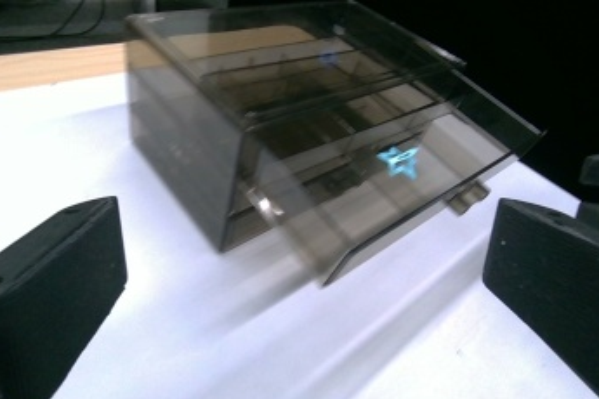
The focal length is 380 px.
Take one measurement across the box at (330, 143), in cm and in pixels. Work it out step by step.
True size ≈ 29.7 cm
Edge pixels: (145, 156), (533, 129)
Size in the image = sqrt((533 - 145)^2 + (156 - 129)^2) = 389 px
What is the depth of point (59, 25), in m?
1.738
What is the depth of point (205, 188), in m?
0.233
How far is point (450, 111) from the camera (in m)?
0.325
